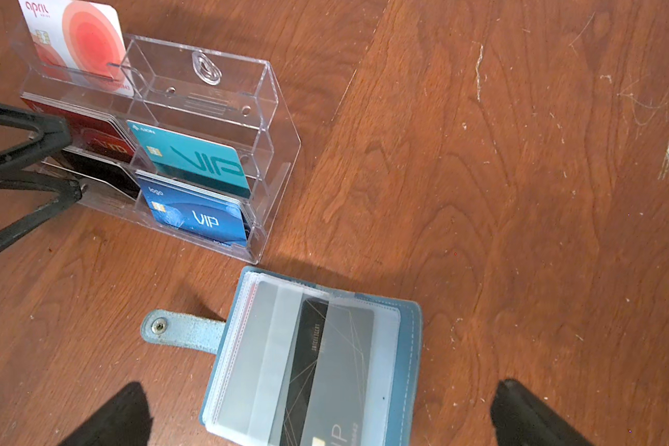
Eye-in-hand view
Q1. By how much should the gripper move forward to bring its tips level with the white card at pixel [73, 37]?
A1. 21.2 centimetres

Q2. Please state the horizontal and vertical adjustment that aligns the gripper's axis with the teal card at pixel [193, 158].
A2. 8.6 centimetres to the left, 0.2 centimetres up

Q3. Give me the side offset to the blue card at pixel [198, 215], measured from the fingertips.
A3. 8.8 centimetres to the left

Q4. How far would the fingers have to move in a straight line to touch the black card at pixel [323, 383]?
A4. 12.5 centimetres

Q5. After going 11 centimetres forward, am I still short of the blue card at pixel [198, 215]? Yes or no?
A5. Yes

Q6. How much lateral travel brings the tool tip in line with the white card at pixel [73, 37]?
A6. 17.2 centimetres to the left

Q7. How big a vertical shift, in the gripper's frame, aims the gripper at the white card at pixel [73, 37]?
A7. 7.2 centimetres up

